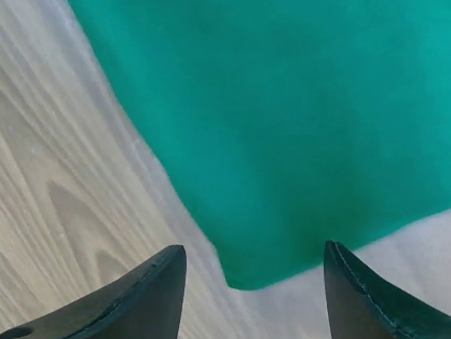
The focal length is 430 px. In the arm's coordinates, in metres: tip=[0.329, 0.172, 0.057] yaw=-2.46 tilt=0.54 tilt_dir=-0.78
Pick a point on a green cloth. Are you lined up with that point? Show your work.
Green cloth: at (337, 87)
Going straight down, the gripper lands at: (260, 222)
Gap right in the picture ≈ 0.028 m
Gap up in the picture ≈ 0.054 m
Picture right, in the arm's axes = (cos(yaw), sin(yaw)) = (cos(-2.46), sin(-2.46)) = (-0.777, -0.630)
Picture up, in the arm's axes = (-sin(yaw), cos(yaw)) = (0.630, -0.777)
Move = gap right · picture right + gap up · picture up = 0.028 · (-0.777, -0.630) + 0.054 · (0.630, -0.777) = (0.012, -0.060) m
New position = tip + move = (0.329, 0.172) + (0.012, -0.060) = (0.341, 0.112) m
Length of the move = √(0.012² + (-0.060)²) = 0.061 m
Lined up (within 0.02 m)? 0.061 ≥ 0.02, so no
